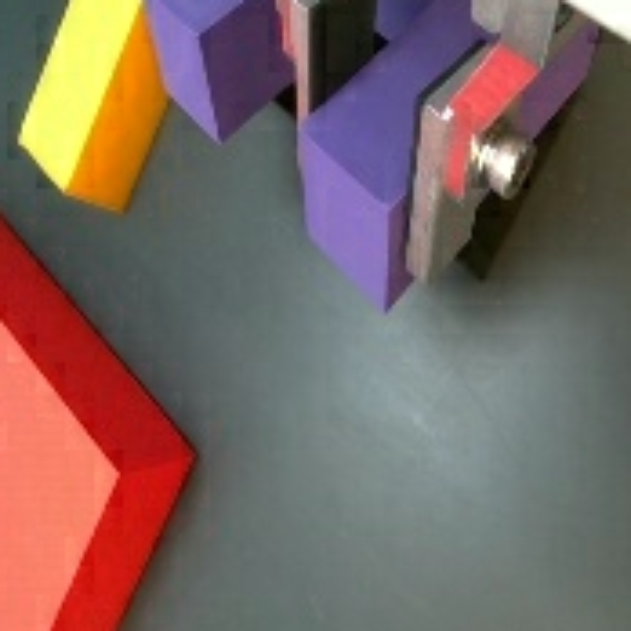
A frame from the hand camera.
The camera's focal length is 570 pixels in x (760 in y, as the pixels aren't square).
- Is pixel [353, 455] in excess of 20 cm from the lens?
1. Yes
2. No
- 1
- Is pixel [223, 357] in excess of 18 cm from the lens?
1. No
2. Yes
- 2
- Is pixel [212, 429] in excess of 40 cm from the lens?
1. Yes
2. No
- 2
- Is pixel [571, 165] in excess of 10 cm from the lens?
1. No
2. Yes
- 2
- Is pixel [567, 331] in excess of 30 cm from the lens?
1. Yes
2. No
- 2
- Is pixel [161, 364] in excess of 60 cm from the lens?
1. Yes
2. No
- 2
